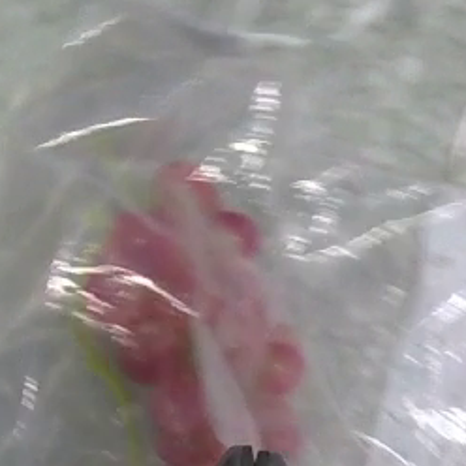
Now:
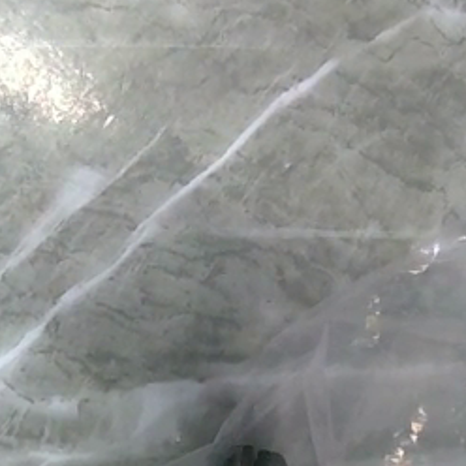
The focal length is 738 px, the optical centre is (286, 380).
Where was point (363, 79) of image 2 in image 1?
[209, 80]
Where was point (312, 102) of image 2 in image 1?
[185, 98]
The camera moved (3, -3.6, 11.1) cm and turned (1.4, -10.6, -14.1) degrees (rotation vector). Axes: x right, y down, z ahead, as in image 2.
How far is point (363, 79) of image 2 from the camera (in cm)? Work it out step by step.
Same point in image 1: (209, 80)
Lens distortion: small
With the camera's turn undone = (209, 80) rotated by (-1.4, 10.6, 14.1) degrees = (418, 106)
Shift in x = 418 - 363 = 55 px
Pixels from centre = 418 - 286 = 132 px
Depth = (focal length * move right - pixels from centre * move ahead) / shift = (738 * 3 - 132 * 11.1) / 55 = (2214 - 1465.2) / 55 = 748.8 / 55 = 13.6 cm
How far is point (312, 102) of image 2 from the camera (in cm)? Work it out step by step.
Same point in image 1: (185, 98)
Lens distortion: small
With the camera's turn undone = (185, 98) rotated by (-1.4, 10.6, 14.1) degrees = (390, 119)
Shift in x = 390 - 312 = 78 px
Pixels from centre = 390 - 286 = 104 px
Depth = (focal length * move right - pixels from centre * move ahead) / shift = (738 * 3 - 104 * 11.1) / 78 = (2214 - 1154.4) / 78 = 1059.6 / 78 = 13.6 cm
